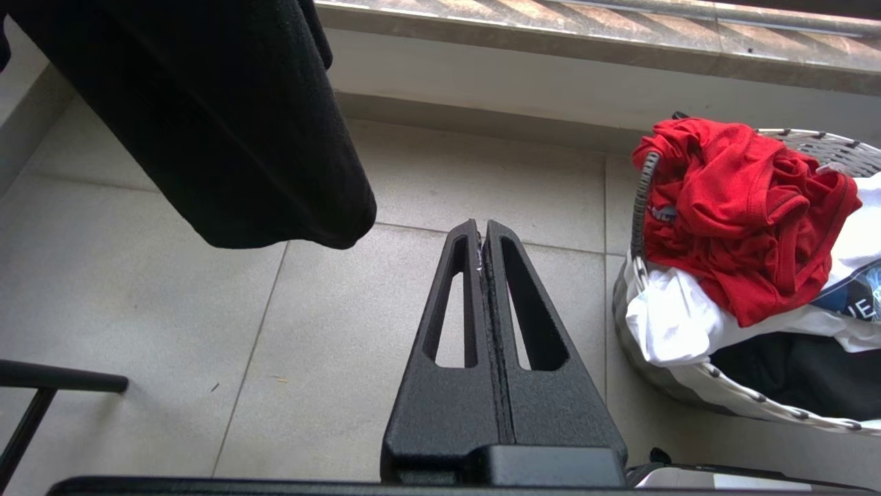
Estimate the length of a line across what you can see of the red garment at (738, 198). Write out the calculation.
True span ≈ 16.1 cm
Edges: (701, 276), (768, 138)
Span in the image = √((768 − 701)² + (276 − 138)²) = 153 px
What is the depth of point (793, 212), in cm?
42.3
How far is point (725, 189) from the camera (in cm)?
43.1
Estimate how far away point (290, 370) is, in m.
0.750
